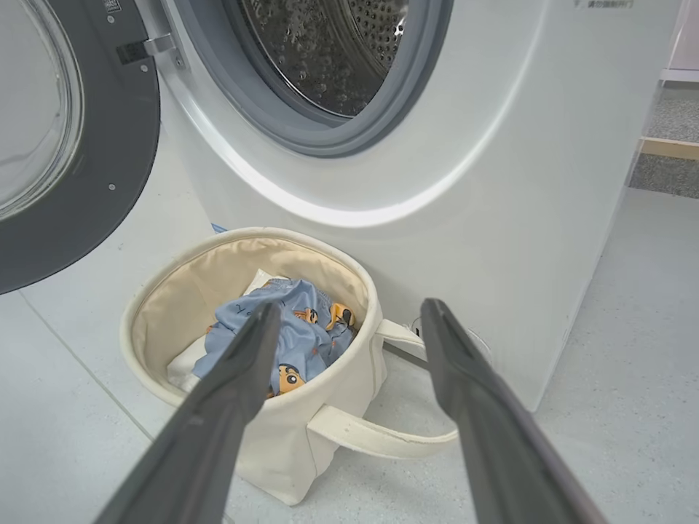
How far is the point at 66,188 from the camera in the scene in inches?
16.07

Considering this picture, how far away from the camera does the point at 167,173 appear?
49.88 inches

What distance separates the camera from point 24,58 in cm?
34.0

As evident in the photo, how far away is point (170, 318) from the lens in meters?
0.451

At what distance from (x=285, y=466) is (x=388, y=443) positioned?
0.121 metres

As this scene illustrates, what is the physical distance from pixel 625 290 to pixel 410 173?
46.6 centimetres

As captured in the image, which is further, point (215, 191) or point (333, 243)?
point (215, 191)

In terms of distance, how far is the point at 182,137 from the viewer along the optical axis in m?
0.525

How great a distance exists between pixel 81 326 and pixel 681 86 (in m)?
1.394

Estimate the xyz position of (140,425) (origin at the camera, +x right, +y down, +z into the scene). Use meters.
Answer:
(-0.301, 0.235, 0.507)

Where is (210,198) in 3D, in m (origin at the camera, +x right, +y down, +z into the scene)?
(-0.234, -0.106, 0.597)

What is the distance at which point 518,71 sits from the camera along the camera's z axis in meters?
0.219

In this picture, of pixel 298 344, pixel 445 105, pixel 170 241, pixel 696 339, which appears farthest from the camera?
pixel 170 241

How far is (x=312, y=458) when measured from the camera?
33.3 centimetres

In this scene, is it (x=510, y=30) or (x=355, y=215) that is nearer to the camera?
(x=510, y=30)

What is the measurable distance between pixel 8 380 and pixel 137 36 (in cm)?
63.5

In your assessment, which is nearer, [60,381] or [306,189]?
[306,189]

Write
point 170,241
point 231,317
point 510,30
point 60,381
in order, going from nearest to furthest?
point 510,30, point 231,317, point 60,381, point 170,241

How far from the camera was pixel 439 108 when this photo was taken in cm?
28.0

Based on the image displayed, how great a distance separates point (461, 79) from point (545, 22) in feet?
0.226

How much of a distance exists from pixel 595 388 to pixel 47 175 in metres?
0.707

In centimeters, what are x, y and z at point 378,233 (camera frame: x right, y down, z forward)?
(3.0, -3.0, 38.4)

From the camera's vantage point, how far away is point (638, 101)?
0.614ft
